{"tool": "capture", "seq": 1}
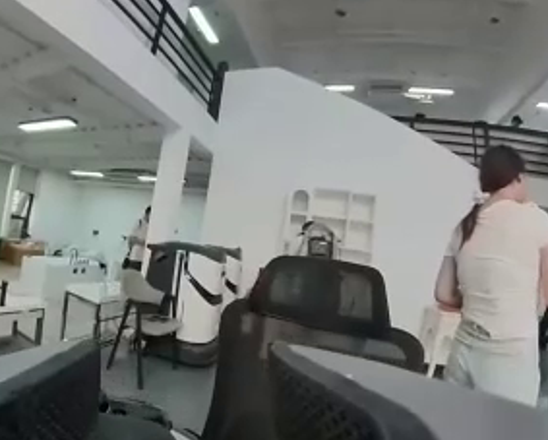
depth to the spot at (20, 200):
15.4 ft
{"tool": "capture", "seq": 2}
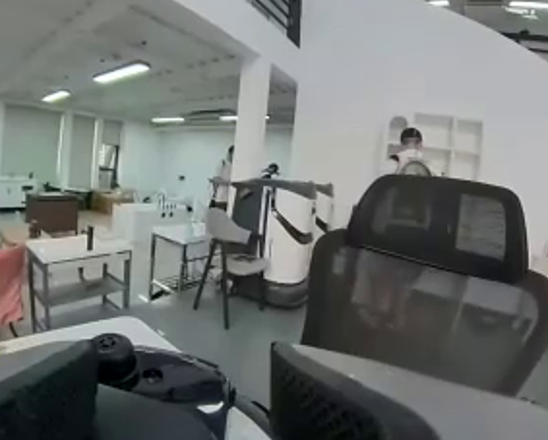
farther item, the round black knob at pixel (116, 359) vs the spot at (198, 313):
the spot at (198, 313)
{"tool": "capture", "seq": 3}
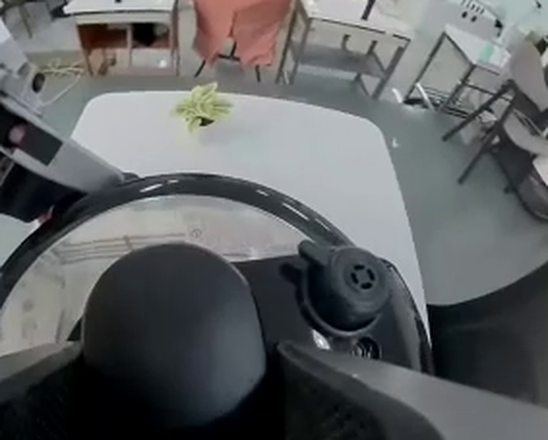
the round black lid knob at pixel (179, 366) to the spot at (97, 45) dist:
6.8 ft
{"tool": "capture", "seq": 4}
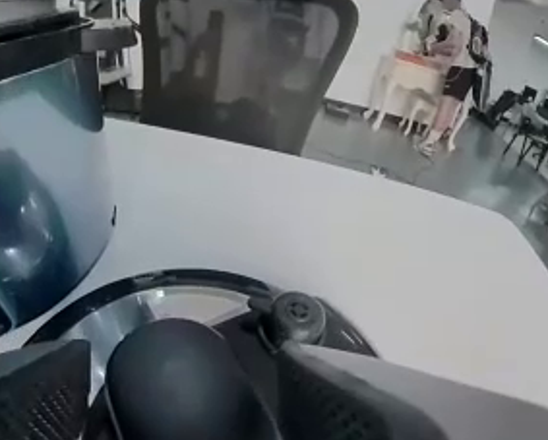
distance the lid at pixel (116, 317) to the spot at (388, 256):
0.9 ft
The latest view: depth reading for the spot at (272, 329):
0.5 ft
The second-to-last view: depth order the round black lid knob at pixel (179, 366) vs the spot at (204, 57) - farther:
the spot at (204, 57)
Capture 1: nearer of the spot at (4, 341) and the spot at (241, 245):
the spot at (4, 341)
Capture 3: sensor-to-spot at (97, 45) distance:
4.8 ft
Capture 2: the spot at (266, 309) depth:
8.2 ft
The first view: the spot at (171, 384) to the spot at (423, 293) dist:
8.9 ft
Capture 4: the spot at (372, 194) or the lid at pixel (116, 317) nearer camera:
the lid at pixel (116, 317)
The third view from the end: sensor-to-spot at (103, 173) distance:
17.7 ft
